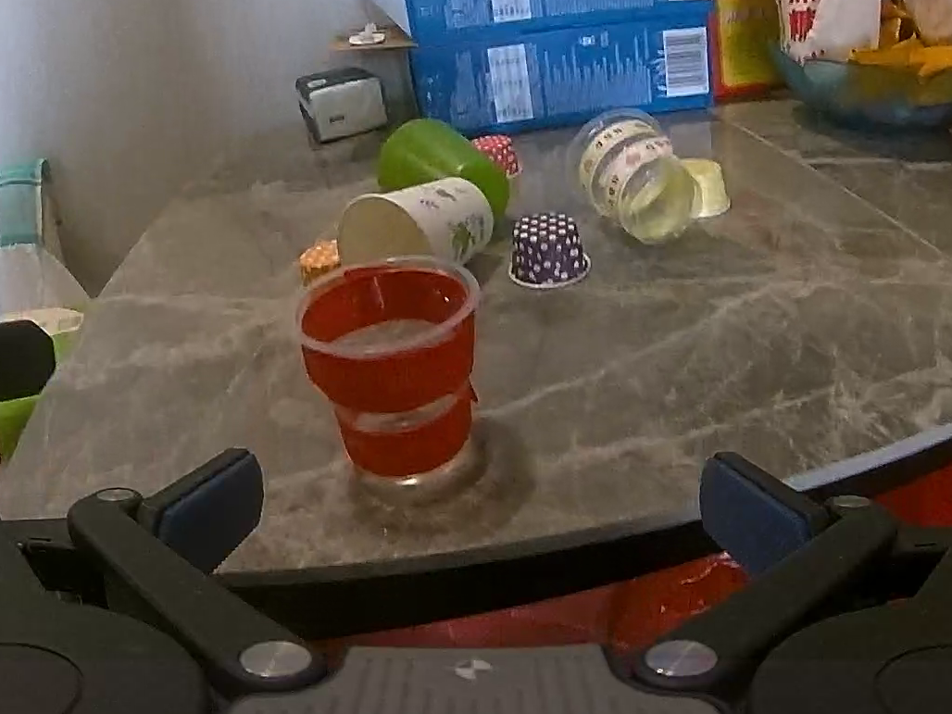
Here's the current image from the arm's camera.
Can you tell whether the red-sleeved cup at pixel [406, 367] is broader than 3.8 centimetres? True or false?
true
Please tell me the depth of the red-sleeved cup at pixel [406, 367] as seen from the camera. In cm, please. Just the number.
24.0
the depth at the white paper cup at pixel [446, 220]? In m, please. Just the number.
0.388
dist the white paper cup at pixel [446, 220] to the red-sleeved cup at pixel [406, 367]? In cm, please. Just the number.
16.2
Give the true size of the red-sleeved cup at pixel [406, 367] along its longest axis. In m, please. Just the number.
0.087
